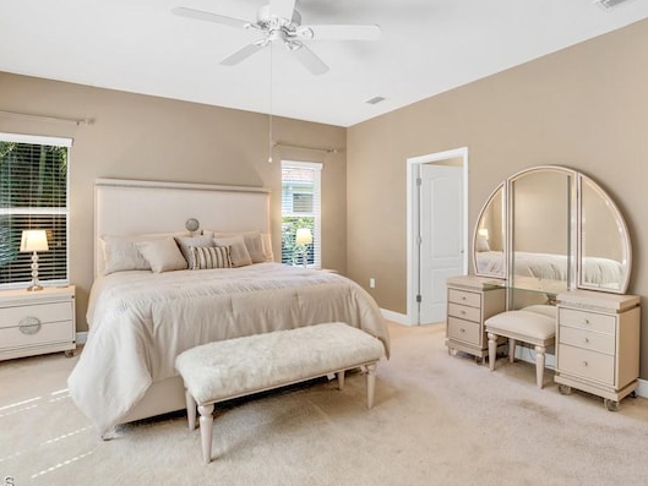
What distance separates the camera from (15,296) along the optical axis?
3478 millimetres

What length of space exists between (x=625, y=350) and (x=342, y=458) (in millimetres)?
2117

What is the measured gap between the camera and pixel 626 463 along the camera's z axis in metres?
2.14

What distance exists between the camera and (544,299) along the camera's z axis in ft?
11.7

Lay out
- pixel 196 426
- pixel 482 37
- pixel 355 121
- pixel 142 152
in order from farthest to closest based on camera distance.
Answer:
pixel 355 121
pixel 142 152
pixel 482 37
pixel 196 426

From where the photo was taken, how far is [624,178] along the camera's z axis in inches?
118

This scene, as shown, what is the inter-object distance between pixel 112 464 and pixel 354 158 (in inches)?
185

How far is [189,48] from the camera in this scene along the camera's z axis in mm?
3266

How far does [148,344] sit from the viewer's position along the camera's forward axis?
2393mm

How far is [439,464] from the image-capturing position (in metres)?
2.11

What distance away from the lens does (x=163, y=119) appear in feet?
14.9

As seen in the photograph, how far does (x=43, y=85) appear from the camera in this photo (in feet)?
12.8

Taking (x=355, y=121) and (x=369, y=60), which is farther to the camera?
(x=355, y=121)

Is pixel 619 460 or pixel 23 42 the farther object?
pixel 23 42

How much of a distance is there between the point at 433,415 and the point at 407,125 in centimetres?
348

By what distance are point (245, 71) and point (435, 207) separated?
278 centimetres

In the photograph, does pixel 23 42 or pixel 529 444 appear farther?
pixel 23 42

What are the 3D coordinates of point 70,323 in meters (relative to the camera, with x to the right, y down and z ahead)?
(-2.43, 0.77, 3.72)

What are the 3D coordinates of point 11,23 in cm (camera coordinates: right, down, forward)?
(-232, -163, 285)

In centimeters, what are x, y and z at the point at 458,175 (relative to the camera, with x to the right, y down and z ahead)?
(177, -89, 514)

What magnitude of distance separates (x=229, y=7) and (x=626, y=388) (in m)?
3.85

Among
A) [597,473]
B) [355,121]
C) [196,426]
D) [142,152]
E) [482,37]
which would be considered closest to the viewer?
[597,473]

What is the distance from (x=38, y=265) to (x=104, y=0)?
2700mm
